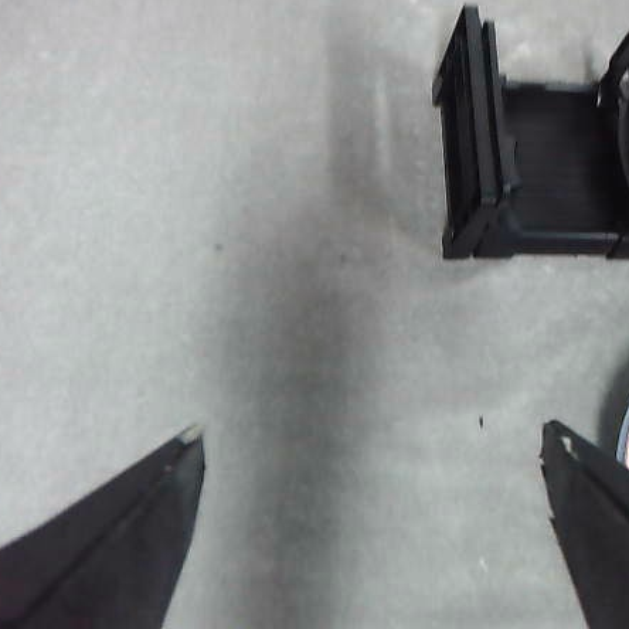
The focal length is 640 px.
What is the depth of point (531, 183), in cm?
41.1
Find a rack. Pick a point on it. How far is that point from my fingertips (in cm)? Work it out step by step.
Where the fingertips would meet: pixel (380, 444), depth ≈ 12.3 cm
Rack: pixel (621, 167), depth ≈ 40.4 cm
Ahead = object depth - fingertip depth = 40.4 - 12.3 = 28.1 cm
Right of the fingertips ≈ 15.3 cm
Down from the fingertips ≈ -10.6 cm
Distance = √(ahead² + right² + down²) = √(28.1² + 15.3² + (-10.6)²) = 33.7 cm
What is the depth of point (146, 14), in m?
0.422
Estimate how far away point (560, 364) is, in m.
0.384
